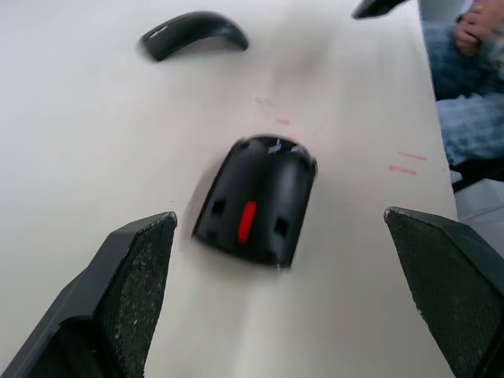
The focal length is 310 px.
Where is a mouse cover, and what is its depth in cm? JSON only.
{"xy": [250, 216], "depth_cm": 16.8}
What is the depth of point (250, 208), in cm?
17.0
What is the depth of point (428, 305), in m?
0.080
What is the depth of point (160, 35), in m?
0.306
